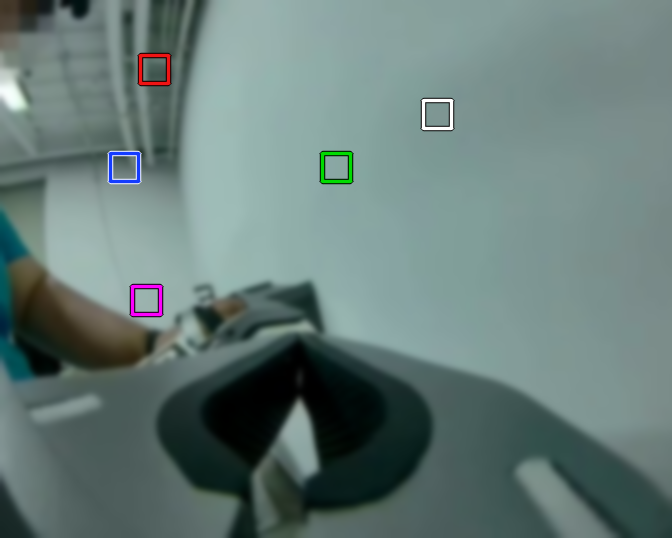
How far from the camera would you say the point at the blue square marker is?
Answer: Estimated at 166.3 centimeters.
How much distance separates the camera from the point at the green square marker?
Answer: Its depth is about 25.7 centimeters.
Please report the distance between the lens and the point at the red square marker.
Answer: It's about 97.0 centimeters away.
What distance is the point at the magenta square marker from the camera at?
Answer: Maybe 181.1 centimeters.
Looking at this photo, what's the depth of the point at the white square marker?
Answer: Approximately 15.2 centimeters.
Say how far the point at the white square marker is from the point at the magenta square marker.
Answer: Roughly 259.2 centimeters.
